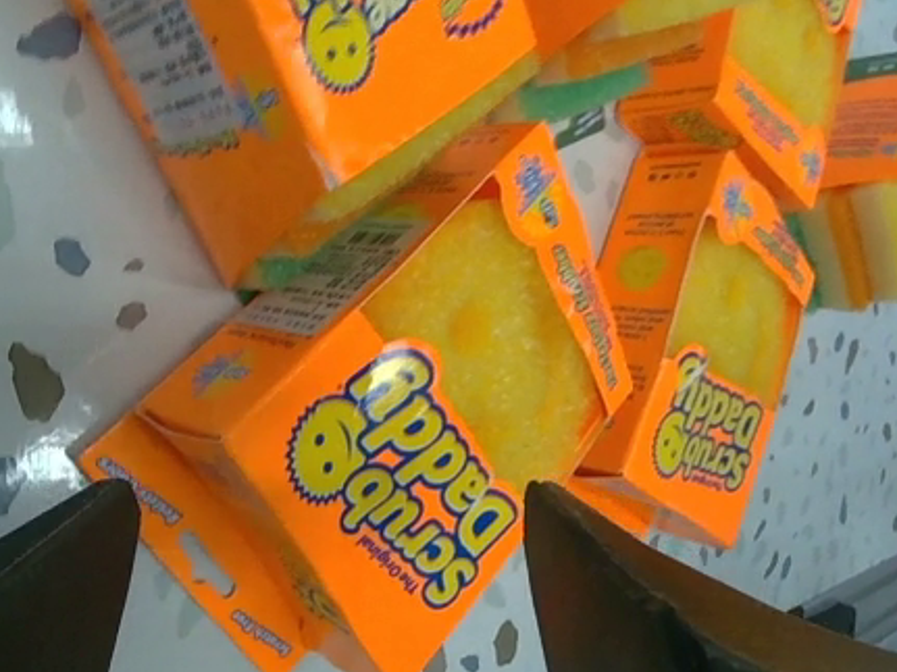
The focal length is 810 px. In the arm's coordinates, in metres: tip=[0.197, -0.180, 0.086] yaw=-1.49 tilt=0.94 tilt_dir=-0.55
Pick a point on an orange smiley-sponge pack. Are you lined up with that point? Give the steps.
Orange smiley-sponge pack: pixel (346, 446)
Where the gripper would land, going straight down: (227, 460)
Gap right in the image ≈ 0.032 m
Gap up in the image ≈ -0.002 m
Image right, in the arm's axes = (cos(yaw), sin(yaw)) = (cos(-1.49), sin(-1.49)) = (0.081, -0.997)
Image up, in the arm's axes = (-sin(yaw), cos(yaw)) = (0.997, 0.081)
Move = gap right × image right + gap up × image up = 0.032 × (0.081, -0.997) + (-0.002) × (0.997, 0.081) = (0.001, -0.032) m
New position = tip + move = (0.197, -0.180) + (0.001, -0.032) = (0.198, -0.212) m
Length of the move = √(0.001² + (-0.032)²) = 0.032 m
Lined up (within 0.02 m)? 0.032 ≥ 0.02, so no
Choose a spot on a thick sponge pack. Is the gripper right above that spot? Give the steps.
Thick sponge pack: pixel (471, 296)
Where the gripper would land, going straight down: (227, 460)
Gap right in the image ≈ 0.076 m
Gap up in the image ≈ 0.033 m
Image right, in the arm's axes = (cos(yaw), sin(yaw)) = (cos(-1.49), sin(-1.49)) = (0.081, -0.997)
Image up, in the arm's axes = (-sin(yaw), cos(yaw)) = (0.997, 0.081)
Move = gap right × image right + gap up × image up = 0.076 × (0.081, -0.997) + 0.033 × (0.997, 0.081) = (0.039, -0.073) m
New position = tip + move = (0.197, -0.180) + (0.039, -0.073) = (0.236, -0.253) m
Length of the move = √(0.039² + (-0.073)²) = 0.083 m
Lined up (within 0.02 m)? 0.083 ≥ 0.02, so no
